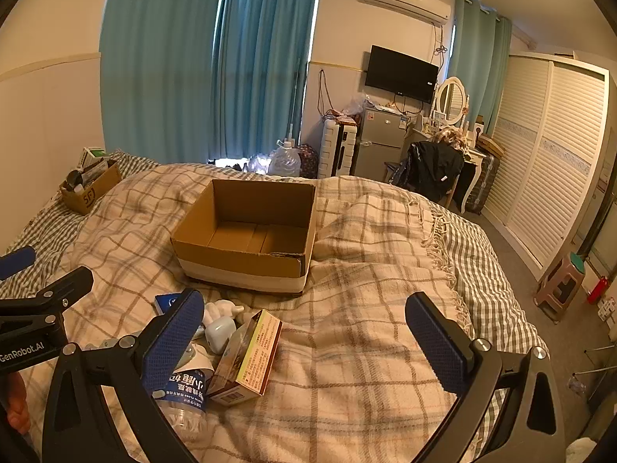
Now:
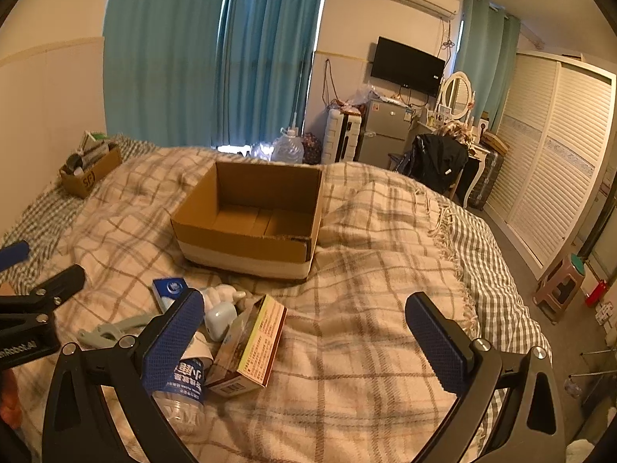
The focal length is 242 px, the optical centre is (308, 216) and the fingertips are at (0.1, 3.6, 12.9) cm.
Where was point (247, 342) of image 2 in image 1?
[245, 354]
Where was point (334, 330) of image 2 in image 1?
[327, 342]
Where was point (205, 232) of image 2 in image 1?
[203, 250]
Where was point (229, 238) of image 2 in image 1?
[227, 256]
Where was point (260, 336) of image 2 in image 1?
[257, 348]
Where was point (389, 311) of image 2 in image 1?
[380, 322]
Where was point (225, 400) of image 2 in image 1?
[226, 408]
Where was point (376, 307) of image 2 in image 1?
[367, 320]
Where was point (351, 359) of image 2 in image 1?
[343, 369]
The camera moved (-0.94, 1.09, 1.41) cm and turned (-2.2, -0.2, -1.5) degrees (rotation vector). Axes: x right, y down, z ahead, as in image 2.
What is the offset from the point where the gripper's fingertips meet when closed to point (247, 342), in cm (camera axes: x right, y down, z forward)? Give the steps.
In image 1: (245, 354)
Lens distortion: too large to triangulate
Estimated depth ~ 19.6 cm
Right of the camera ~ -5.6 cm
Down from the camera ~ 11.6 cm
From the fingertips = (right, down, depth) - fingertips = (-5.6, 11.6, 19.6) - (0.1, 3.6, 12.9) = (-5.7, 8.0, 6.7) cm
Would closing now pinch that exact spot? no
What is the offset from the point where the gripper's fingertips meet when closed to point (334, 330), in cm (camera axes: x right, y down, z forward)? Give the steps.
In image 1: (327, 342)
Lens distortion: significant, but it mostly cancels in the depth
Without the rotation = (327, 342) rotated by (2.2, 0.2, 1.5) degrees = (324, 331)
Disparity in x = 324 - 334 = -10 px
Pixels from centre = 324 - 308 = 16 px
Depth = (focal length * move right - pixels from centre * move ahead) / disparity = (242 * (-0.94) - 16 * 1.41) / (-10) = (-227.48 - 22.56) / (-10) = -250.04 / (-10) = 25.0 cm
Right of the camera ~ 2.9 cm
Down from the camera ~ 12.9 cm
From the fingertips = (right, down, depth) - fingertips = (2.9, 12.9, 25.0) - (0.1, 3.6, 12.9) = (2.8, 9.3, 12.1) cm
Would closing now pinch that exact spot? no
